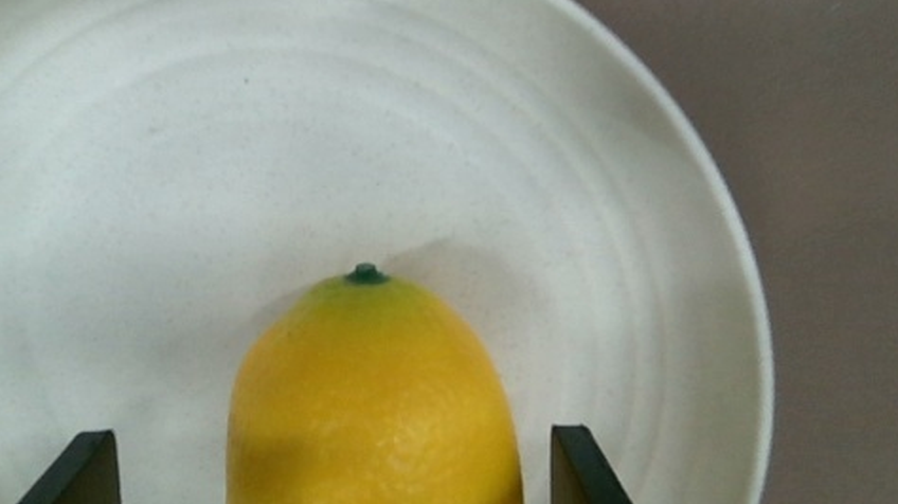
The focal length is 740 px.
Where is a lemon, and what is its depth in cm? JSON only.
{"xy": [374, 455], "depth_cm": 12.5}
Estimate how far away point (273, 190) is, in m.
0.171
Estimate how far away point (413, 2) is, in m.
0.154
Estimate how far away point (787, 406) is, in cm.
18.4
